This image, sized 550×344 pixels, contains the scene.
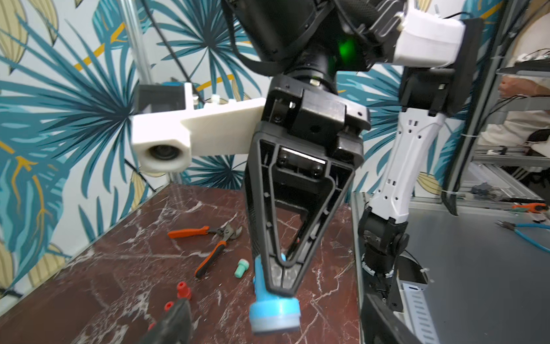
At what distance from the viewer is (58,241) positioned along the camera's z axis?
0.578m

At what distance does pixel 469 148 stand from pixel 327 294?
0.564 meters

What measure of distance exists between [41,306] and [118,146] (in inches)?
17.21

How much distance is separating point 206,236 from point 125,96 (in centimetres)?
52.0

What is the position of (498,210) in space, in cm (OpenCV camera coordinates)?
(68.8, 11.0, 67.5)

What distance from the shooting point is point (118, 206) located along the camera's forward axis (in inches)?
29.22

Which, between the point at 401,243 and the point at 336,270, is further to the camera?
the point at 336,270

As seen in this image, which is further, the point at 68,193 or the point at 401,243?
the point at 68,193

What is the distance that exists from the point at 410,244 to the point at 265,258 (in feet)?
1.980

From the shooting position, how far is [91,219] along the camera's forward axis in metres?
0.658

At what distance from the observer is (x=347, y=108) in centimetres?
13.3

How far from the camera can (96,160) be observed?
667 mm

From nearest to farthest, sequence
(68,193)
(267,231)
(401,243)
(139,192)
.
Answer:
(267,231), (401,243), (68,193), (139,192)

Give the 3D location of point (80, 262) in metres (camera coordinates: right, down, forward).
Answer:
(-0.496, 0.216, 0.565)

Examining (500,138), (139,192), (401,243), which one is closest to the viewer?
(401,243)

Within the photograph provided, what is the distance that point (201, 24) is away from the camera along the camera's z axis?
696 mm

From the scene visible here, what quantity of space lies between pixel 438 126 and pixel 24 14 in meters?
0.874

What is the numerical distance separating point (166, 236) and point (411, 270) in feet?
2.115

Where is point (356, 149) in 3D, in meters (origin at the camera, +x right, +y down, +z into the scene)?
(0.049, -0.013, 0.134)

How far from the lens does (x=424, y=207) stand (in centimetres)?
71.0

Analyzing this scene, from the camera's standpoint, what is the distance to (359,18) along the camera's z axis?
0.196 metres

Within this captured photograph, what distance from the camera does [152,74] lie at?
2.650ft

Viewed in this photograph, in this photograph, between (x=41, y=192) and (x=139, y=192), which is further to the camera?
(x=139, y=192)
